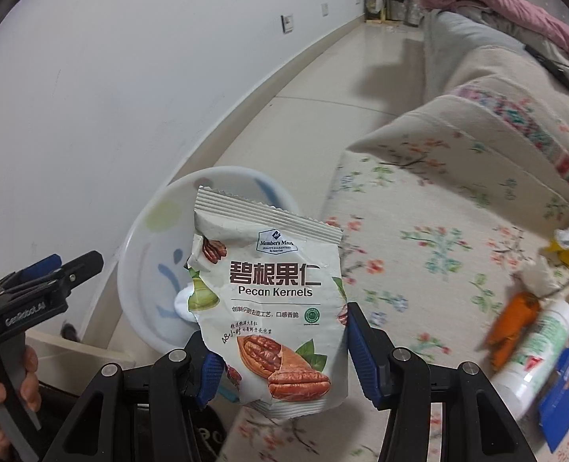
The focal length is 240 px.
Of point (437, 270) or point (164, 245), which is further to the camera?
point (164, 245)

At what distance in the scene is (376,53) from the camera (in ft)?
3.474

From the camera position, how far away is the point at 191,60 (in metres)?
0.500

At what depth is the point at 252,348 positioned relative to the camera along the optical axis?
0.083 metres

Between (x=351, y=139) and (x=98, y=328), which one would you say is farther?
(x=351, y=139)

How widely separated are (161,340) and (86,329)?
0.482m

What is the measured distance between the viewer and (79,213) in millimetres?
380

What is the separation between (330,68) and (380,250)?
114.8 cm

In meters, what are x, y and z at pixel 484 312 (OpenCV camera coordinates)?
(0.138, 0.054, 0.120)

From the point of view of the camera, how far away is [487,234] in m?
0.146

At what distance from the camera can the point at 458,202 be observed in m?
0.162

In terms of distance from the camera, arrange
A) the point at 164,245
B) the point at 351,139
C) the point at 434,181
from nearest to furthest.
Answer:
the point at 434,181 < the point at 164,245 < the point at 351,139

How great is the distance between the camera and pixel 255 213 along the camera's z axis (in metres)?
0.100

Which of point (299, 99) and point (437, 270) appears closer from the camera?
point (437, 270)

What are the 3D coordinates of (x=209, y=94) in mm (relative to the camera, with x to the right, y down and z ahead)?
(-217, -399, 606)

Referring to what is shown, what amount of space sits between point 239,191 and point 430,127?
0.193m

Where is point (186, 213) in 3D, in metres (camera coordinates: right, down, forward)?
(-0.116, -0.021, 0.271)

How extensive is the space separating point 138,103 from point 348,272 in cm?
56.2

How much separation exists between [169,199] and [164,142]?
1.284 feet

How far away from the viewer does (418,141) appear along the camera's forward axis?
167mm

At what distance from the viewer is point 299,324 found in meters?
0.091

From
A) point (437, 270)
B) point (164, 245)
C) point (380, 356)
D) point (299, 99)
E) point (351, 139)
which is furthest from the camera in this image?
point (299, 99)

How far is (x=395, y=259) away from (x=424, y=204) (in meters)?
0.056
